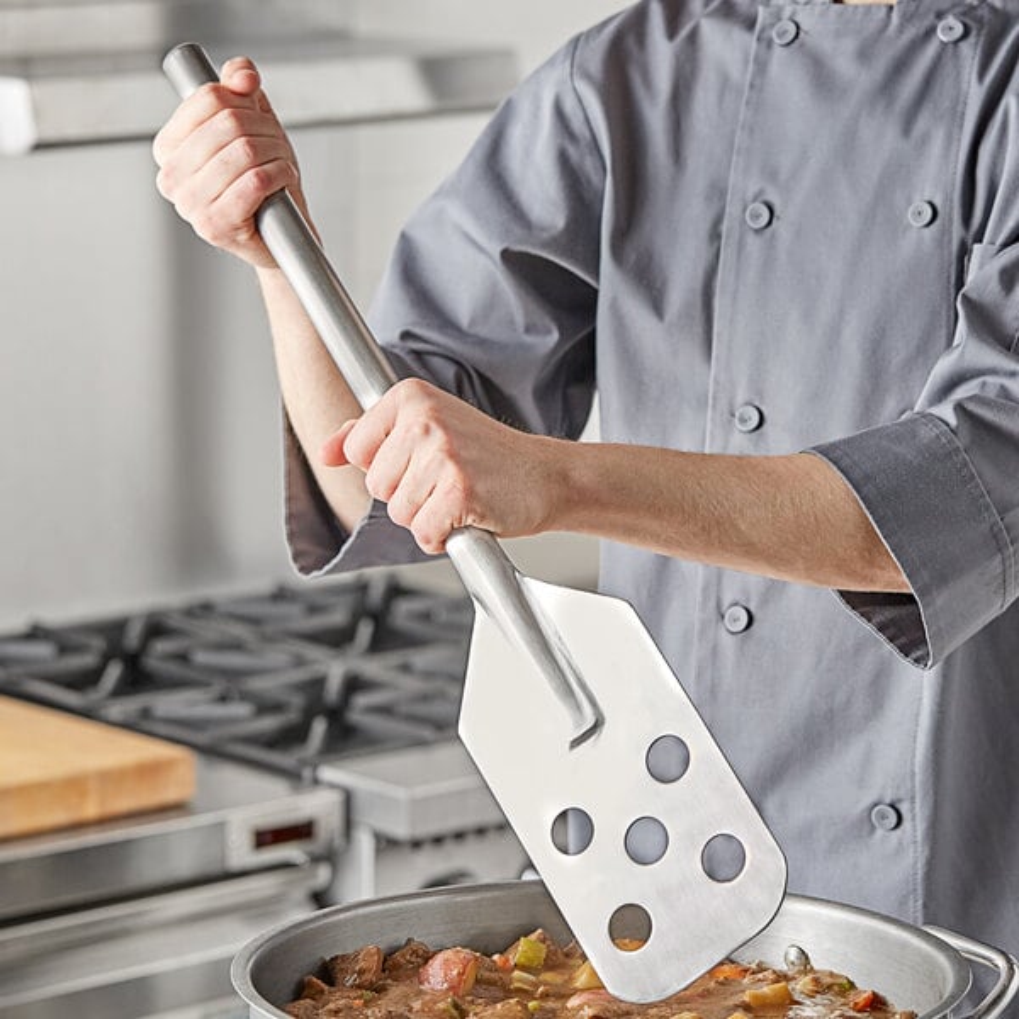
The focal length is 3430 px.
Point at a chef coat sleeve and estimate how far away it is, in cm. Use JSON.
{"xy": [484, 299], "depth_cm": 276.2}
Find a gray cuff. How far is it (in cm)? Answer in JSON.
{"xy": [926, 534], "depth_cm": 235.3}
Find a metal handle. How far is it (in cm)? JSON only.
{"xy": [367, 389], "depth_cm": 226.7}
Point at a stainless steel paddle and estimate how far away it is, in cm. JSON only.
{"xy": [571, 715], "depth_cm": 219.2}
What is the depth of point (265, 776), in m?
3.528
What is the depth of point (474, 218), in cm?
278.0
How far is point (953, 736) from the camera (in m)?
2.614
